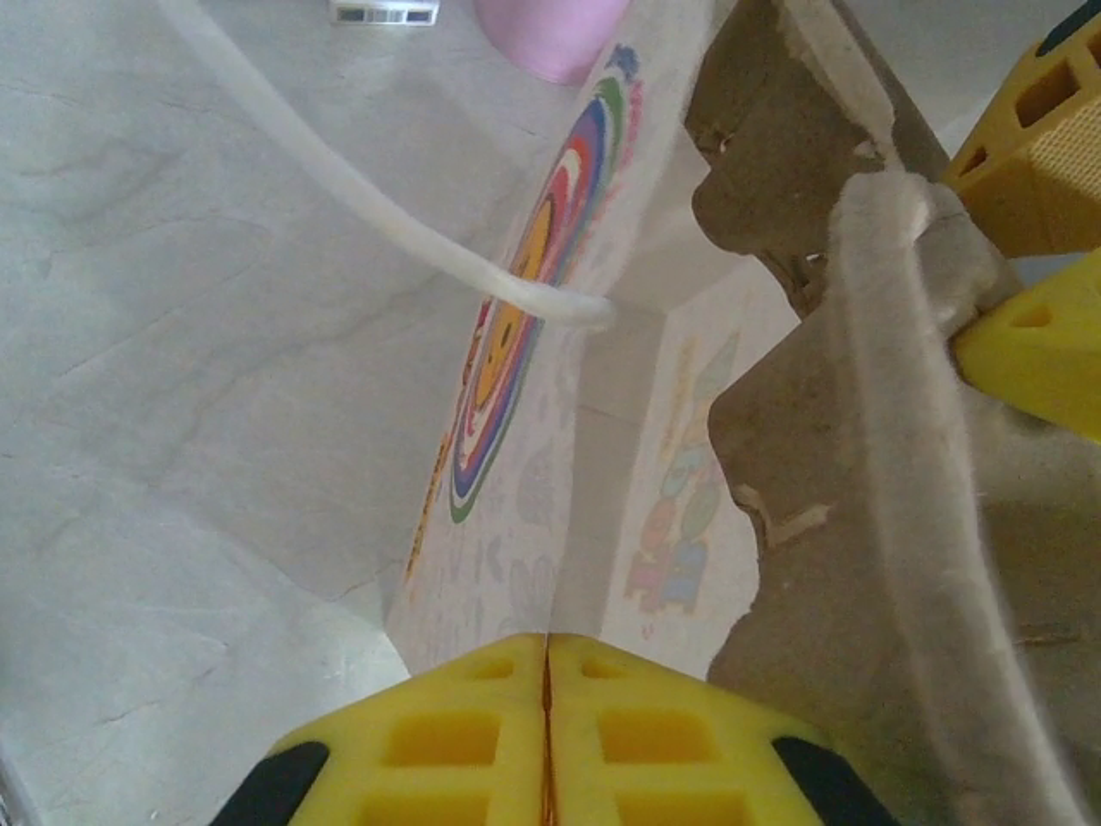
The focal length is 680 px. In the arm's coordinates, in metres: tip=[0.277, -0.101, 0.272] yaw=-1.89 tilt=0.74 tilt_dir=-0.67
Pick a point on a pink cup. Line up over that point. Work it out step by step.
Pink cup: at (553, 38)
Going straight down, the gripper lands at: (390, 605)
Gap right in the image ≈ 0.074 m
Gap up in the image ≈ 0.307 m
Image right, in the arm's axes = (cos(yaw), sin(yaw)) = (cos(-1.89), sin(-1.89)) = (-0.314, -0.949)
Image up, in the arm's axes = (-sin(yaw), cos(yaw)) = (0.949, -0.314)
Move = gap right × image right + gap up × image up = 0.074 × (-0.314, -0.949) + 0.307 × (0.949, -0.314) = (0.268, -0.167) m
New position = tip + move = (0.277, -0.101) + (0.268, -0.167) = (0.545, -0.268) m
Length of the move = √(0.268² + (-0.167)²) = 0.316 m
Lined up before moving (within 0.02 m)? 0.316 ≥ 0.02, so no
